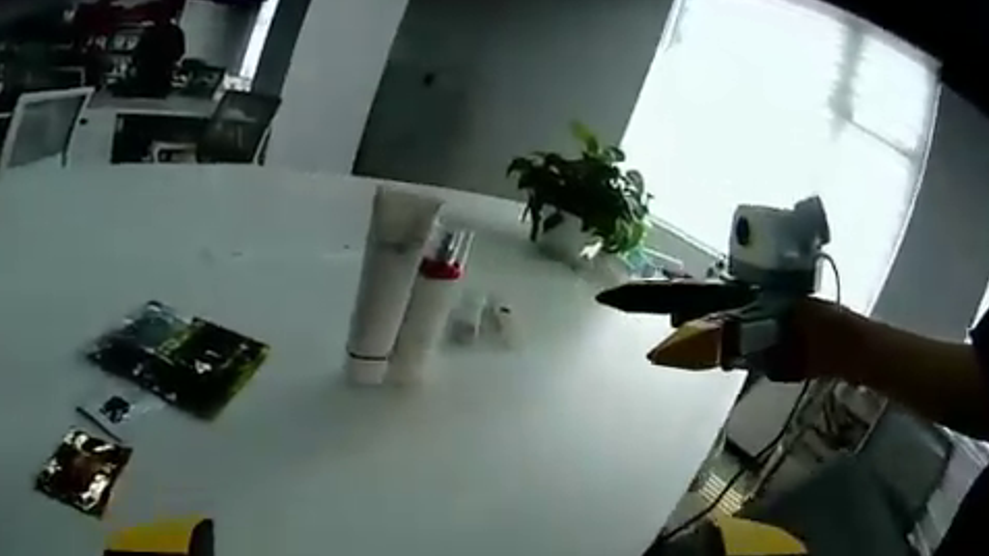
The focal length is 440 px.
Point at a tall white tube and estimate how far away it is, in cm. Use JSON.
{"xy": [403, 218], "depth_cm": 34.1}
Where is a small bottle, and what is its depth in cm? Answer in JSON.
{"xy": [436, 291], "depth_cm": 39.0}
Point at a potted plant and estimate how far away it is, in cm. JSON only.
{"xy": [583, 202], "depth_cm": 106.6}
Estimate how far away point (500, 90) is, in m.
2.87
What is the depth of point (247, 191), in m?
0.81
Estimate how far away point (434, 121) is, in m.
3.32
